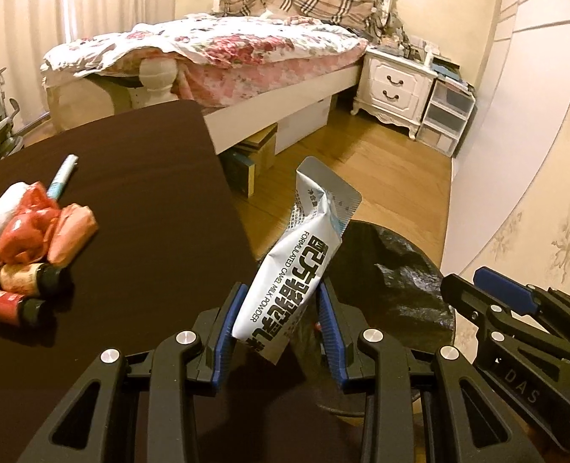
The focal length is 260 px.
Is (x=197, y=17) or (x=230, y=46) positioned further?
(x=197, y=17)

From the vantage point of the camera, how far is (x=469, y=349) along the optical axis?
1.296 ft

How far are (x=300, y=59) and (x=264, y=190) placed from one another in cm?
59.5

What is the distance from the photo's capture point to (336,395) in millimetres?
233

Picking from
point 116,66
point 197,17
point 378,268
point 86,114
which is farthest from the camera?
point 197,17

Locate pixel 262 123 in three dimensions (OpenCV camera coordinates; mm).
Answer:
(-90, -431, 976)

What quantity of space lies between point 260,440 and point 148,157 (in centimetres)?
25.5

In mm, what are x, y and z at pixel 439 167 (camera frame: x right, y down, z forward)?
(1021, -413, 1464)

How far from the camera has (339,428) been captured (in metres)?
0.100

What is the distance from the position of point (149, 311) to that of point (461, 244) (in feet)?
3.113

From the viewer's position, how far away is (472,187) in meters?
0.895

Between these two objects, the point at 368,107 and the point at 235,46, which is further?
the point at 368,107

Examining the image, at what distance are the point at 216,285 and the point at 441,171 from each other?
1717mm

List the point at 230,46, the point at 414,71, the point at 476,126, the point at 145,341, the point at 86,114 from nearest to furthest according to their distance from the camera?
the point at 145,341
the point at 230,46
the point at 86,114
the point at 476,126
the point at 414,71

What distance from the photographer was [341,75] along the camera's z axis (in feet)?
4.496

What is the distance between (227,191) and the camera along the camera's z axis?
7.99 inches

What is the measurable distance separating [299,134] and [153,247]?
1.338m

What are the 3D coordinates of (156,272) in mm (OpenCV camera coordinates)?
(-81, 27, 148)

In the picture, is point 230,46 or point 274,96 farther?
point 274,96

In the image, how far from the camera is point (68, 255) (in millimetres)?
138

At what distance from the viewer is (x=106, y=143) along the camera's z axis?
9.67 inches

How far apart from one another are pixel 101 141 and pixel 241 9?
2.666 m

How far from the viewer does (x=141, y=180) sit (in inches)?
8.07
